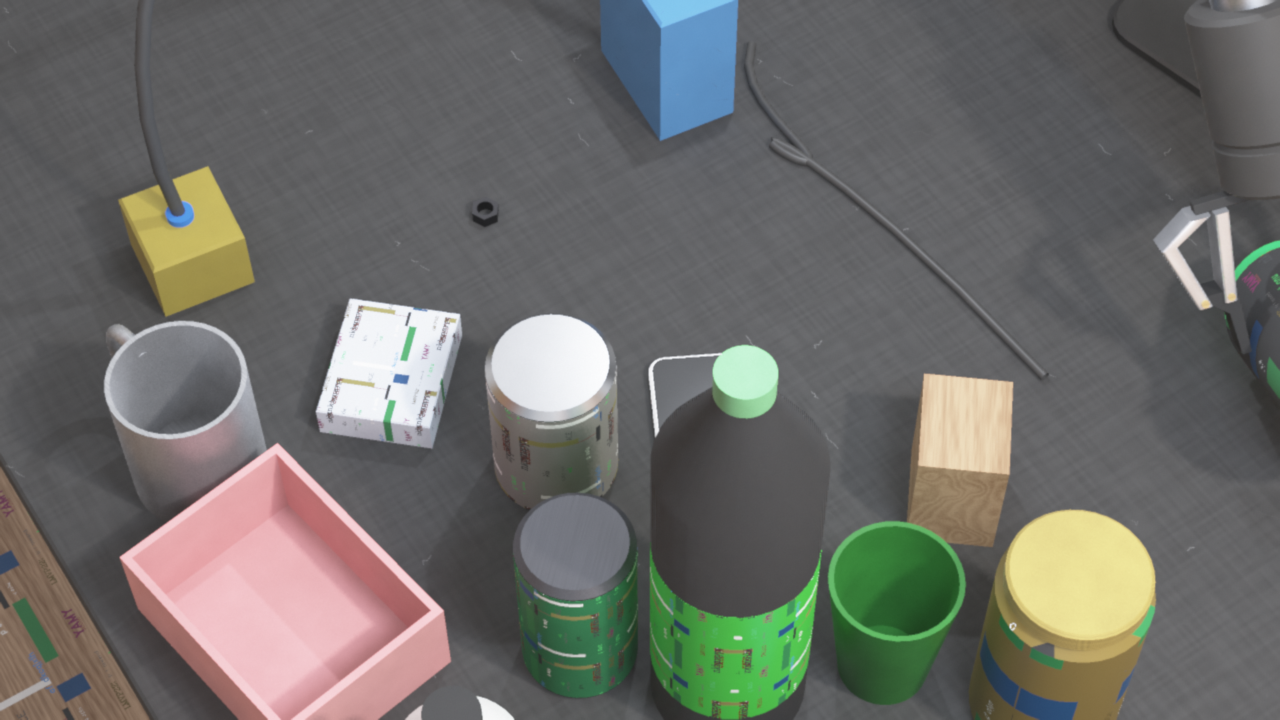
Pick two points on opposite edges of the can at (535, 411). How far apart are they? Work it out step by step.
Actual size ≈ 7.2 cm
Endpoints: (489, 416), (616, 404)
Size in pixels = √((616 - 489)² + (416 - 404)²) = 128 px
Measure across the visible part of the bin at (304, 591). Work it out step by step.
Actual size ≈ 12.2 cm
Endpoints: (205, 682), (367, 534)
Size in pixels = √((367 - 205)² + (682 - 534)²) = 219 px
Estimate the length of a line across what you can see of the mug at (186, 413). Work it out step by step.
Actual size ≈ 10.0 cm
Endpoints: (157, 325), (211, 489)
Size in pixels = √((211 - 157)² + (489 - 325)²) = 173 px
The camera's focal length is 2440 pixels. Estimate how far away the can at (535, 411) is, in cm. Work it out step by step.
Depth = focal length × actual size / size in pixels = 2440 × 7.2 / 128 = 137.2 cm
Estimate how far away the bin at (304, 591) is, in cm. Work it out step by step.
Depth = focal length × actual size / size in pixels = 2440 × 12.2 / 219 = 135.9 cm
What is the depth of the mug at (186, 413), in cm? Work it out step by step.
Depth = focal length × actual size / size in pixels = 2440 × 10.0 / 173 = 141.0 cm
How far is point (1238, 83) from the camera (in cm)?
131.2
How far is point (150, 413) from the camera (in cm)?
145.5
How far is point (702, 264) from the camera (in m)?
1.549
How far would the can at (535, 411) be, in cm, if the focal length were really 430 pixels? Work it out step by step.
Depth = focal length × actual size / size in pixels = 430 × 7.2 / 128 = 24.2 cm
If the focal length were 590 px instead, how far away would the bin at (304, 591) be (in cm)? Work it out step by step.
Depth = focal length × actual size / size in pixels = 590 × 12.2 / 219 = 32.9 cm
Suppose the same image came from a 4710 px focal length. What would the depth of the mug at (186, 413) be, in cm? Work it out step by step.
Depth = focal length × actual size / size in pixels = 4710 × 10.0 / 173 = 272.3 cm
